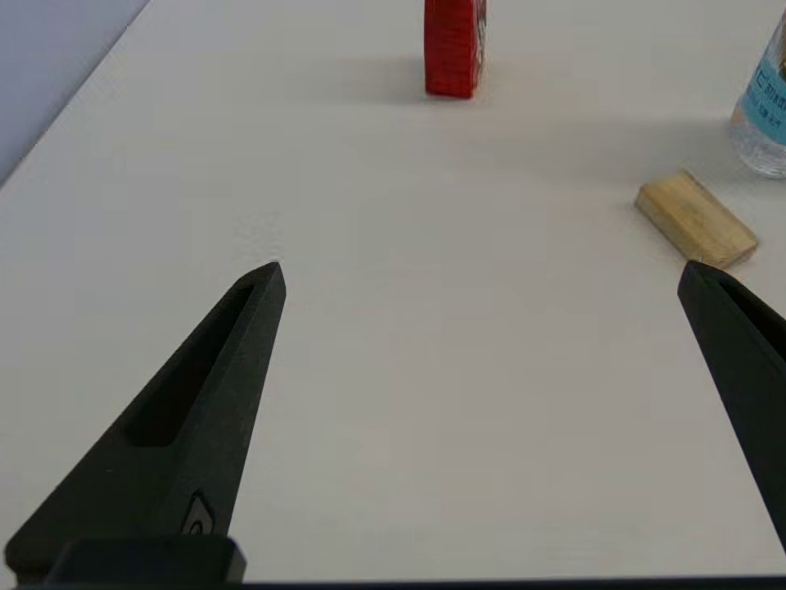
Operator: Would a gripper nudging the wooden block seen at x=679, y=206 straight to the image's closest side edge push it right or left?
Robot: right
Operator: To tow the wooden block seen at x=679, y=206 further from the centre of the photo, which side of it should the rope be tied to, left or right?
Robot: right
